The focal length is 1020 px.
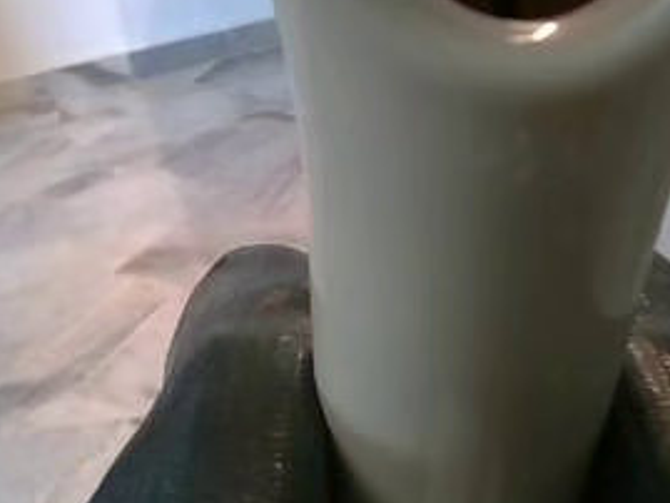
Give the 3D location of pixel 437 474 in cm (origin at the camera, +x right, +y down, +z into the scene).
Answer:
(0.7, 1.5, 6.8)

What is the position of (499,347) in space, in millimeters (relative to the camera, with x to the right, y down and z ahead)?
(10, 6, 60)

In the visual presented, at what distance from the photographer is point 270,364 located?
0.071 m

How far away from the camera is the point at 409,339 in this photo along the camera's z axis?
0.061 meters

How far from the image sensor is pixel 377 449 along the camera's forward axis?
0.068 metres

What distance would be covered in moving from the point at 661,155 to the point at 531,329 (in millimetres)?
13

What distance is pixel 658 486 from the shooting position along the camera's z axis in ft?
0.211

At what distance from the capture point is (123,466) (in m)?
0.069

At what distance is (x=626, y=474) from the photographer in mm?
68

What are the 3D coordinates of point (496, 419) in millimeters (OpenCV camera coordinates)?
(10, 11, 64)

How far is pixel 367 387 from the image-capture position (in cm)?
6.5

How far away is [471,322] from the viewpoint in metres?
0.059

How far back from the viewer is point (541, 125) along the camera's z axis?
0.188ft
